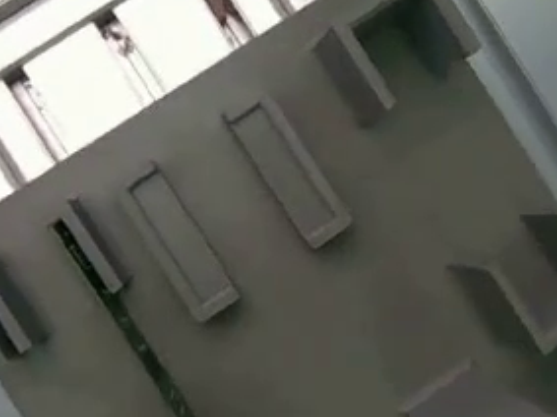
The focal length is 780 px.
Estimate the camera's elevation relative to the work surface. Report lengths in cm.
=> The lens's height over the work surface is 29.2 cm.
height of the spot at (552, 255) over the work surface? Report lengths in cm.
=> Measured up from the work surface, the spot at (552, 255) is at 1.5 cm.
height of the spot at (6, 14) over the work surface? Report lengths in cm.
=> The spot at (6, 14) is 0.0 cm above the work surface.
